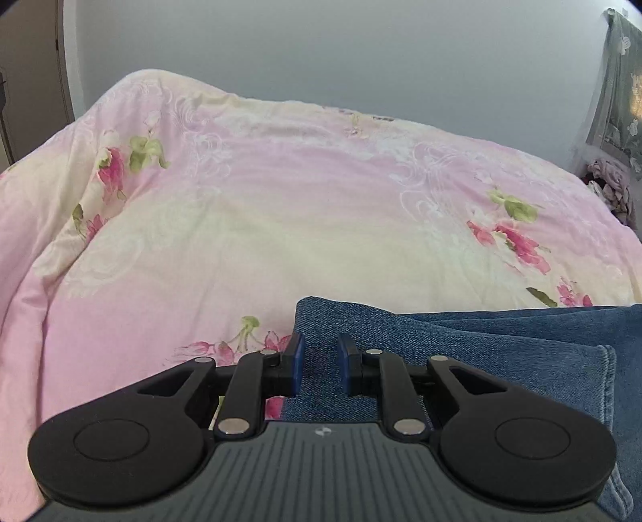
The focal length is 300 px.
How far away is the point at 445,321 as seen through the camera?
20.7cm

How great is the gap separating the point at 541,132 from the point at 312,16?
1.228 meters

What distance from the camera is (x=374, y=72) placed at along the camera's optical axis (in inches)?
39.45

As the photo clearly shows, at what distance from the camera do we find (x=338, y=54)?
96.0 cm

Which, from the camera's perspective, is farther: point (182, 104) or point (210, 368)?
point (182, 104)

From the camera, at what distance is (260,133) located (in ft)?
1.446

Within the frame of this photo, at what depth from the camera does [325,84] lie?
104.8 centimetres

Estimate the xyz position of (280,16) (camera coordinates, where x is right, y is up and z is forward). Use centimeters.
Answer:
(-16.9, 101.7, 87.5)

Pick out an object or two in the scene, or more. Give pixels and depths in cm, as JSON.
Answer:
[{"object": "folded jeans", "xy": [502, 345], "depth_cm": 17.2}, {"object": "pink floral bed", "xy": [281, 225], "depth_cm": 29.0}]

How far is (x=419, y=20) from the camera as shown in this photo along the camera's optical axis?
0.842m

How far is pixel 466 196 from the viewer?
0.359m

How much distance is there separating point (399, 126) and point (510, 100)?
1.021 m

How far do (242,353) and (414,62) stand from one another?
1253 millimetres

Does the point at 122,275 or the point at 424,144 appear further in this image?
the point at 424,144

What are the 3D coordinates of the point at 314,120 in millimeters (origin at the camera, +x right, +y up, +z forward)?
(-13, 260, 480)

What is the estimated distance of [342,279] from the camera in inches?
9.77

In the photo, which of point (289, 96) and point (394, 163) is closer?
point (394, 163)

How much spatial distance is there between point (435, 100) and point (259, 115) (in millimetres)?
938
